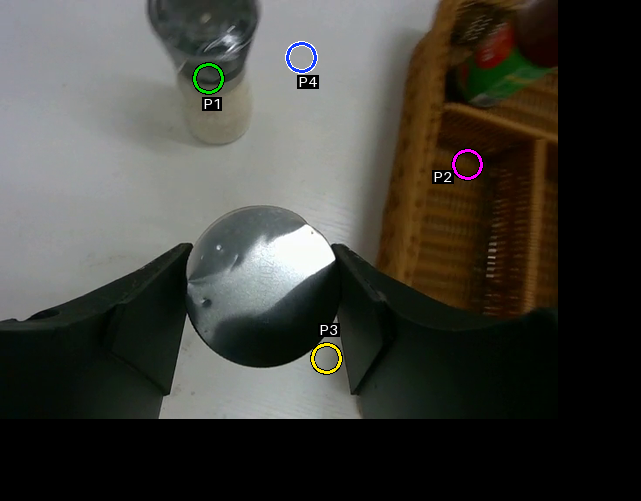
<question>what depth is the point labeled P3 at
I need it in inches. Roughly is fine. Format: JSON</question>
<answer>{"answer_in": 11}</answer>
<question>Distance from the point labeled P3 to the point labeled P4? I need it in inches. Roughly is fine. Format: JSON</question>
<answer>{"answer_in": 11}</answer>
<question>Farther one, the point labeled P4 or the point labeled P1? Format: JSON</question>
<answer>{"answer": "point labeled P4"}</answer>
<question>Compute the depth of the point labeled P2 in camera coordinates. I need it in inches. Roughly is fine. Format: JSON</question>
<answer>{"answer_in": 13}</answer>
